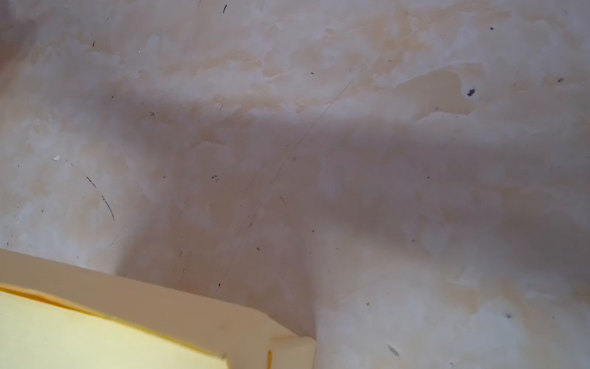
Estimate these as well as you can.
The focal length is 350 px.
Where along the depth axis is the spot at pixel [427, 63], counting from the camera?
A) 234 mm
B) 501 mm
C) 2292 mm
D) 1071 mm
A
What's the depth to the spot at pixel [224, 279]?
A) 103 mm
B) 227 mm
B
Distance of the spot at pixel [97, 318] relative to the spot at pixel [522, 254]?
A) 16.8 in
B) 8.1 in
B
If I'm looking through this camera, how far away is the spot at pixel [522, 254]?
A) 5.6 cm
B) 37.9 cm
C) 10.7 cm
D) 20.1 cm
D
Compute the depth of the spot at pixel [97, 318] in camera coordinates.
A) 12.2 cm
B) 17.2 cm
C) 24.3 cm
A
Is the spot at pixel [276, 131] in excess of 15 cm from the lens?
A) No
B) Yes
B
